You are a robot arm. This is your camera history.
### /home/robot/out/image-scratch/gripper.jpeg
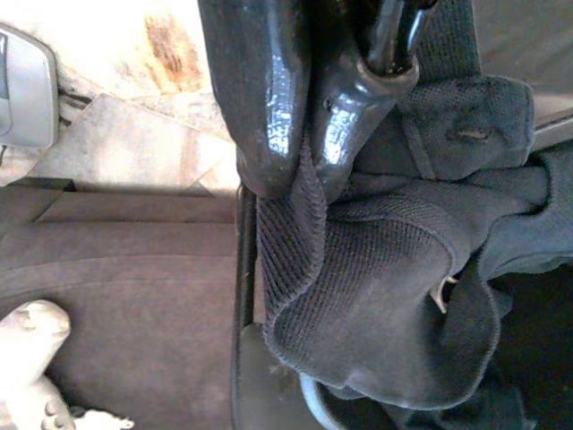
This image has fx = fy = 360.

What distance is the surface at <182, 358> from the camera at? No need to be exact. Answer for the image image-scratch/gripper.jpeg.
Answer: 24 in
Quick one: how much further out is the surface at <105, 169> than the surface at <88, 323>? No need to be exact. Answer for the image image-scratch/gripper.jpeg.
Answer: 13 in
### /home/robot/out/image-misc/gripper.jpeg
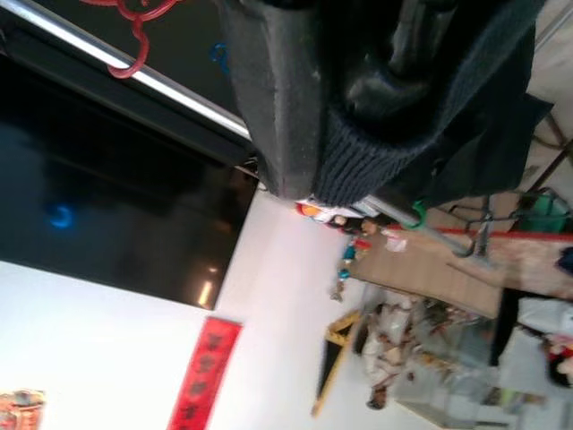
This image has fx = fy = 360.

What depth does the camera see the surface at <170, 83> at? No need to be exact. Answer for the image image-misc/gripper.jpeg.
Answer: 22 in
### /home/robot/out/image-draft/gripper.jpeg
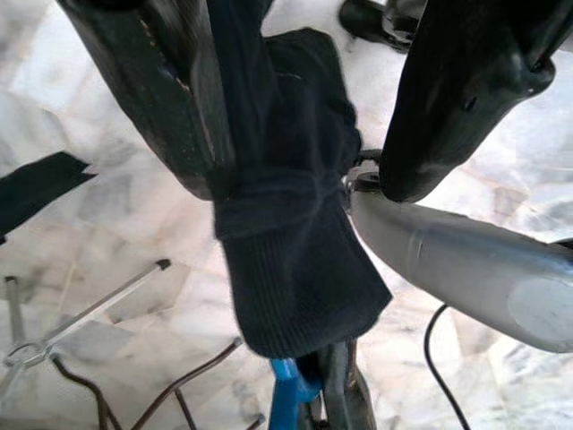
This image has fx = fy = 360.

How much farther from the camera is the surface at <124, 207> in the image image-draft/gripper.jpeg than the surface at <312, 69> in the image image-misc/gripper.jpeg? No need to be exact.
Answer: 32 in
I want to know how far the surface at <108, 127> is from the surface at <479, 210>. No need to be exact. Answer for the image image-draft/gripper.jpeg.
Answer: 38 in
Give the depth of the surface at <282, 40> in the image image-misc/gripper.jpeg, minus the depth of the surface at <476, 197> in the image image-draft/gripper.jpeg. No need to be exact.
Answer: -34 in
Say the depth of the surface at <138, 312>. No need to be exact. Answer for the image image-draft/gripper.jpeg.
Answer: 43 in
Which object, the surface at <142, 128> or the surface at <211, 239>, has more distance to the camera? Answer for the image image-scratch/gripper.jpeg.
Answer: the surface at <142, 128>
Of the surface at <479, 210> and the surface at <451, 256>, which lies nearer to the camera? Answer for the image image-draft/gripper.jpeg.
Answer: the surface at <451, 256>
